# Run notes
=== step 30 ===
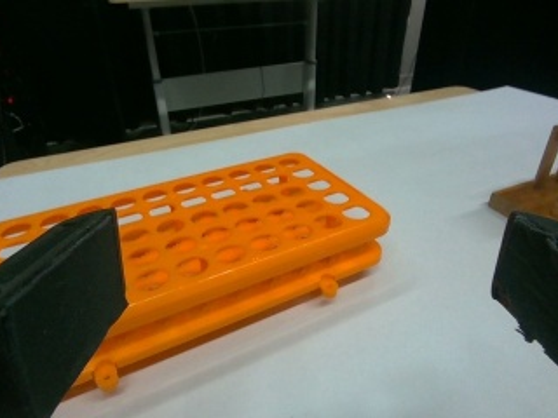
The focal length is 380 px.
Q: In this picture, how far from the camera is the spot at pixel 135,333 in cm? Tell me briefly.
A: Looks like 19.7 cm.
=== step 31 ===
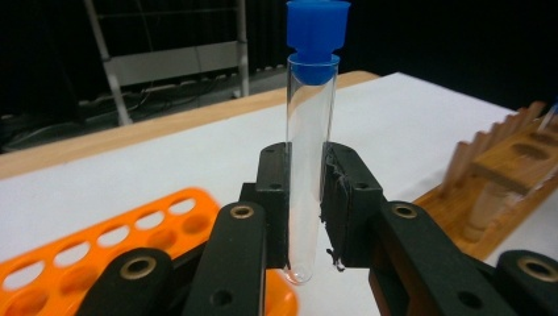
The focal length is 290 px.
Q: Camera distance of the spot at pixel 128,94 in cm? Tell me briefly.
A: 196.3 cm.
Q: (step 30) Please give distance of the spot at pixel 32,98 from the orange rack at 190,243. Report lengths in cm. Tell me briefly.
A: About 200.2 cm.
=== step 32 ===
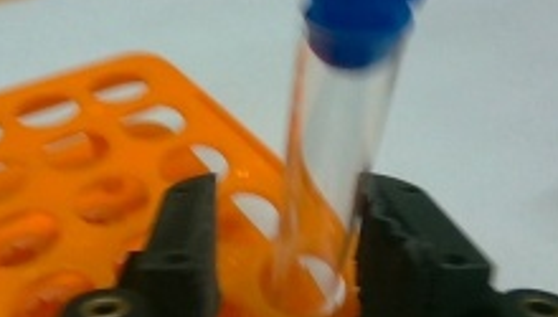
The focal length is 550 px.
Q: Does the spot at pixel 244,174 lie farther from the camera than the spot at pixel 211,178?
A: Yes.
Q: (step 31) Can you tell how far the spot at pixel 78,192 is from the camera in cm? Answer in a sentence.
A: I'd say 27.6 cm.
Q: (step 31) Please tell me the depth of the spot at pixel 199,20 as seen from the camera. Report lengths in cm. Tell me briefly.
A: Roughly 189.4 cm.
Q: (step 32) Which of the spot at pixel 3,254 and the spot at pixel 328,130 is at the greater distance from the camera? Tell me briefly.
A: The spot at pixel 3,254, by depth.
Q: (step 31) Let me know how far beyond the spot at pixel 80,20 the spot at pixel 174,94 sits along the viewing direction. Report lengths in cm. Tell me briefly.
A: Around 36.8 cm deeper.
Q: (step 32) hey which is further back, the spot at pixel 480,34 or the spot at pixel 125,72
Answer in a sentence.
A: The spot at pixel 480,34 lies farther out.
